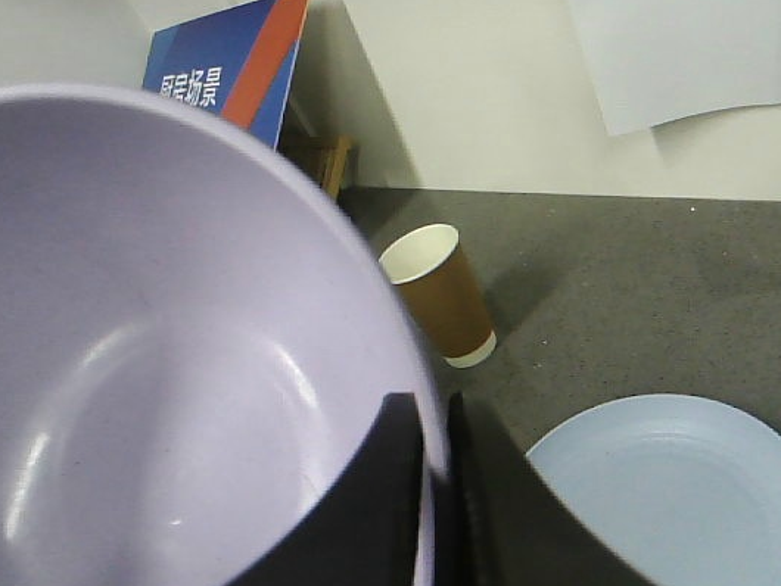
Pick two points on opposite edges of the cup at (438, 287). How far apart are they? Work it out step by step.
Physical size ≈ 14.7 cm
Edge pixels: (411, 232), (476, 362)
Size in pixels = √((476 − 411)² + (362 − 232)²) = 145 px
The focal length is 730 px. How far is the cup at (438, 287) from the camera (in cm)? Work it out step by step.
Depth = focal length × physical size / size in pixels = 730 × 14.7 / 145 = 74.0 cm
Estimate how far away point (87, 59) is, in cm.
124.2
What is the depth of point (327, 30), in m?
1.002
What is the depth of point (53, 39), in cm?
119.9
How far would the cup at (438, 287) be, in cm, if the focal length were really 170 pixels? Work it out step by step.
Depth = focal length × physical size / size in pixels = 170 × 14.7 / 145 = 17.2 cm
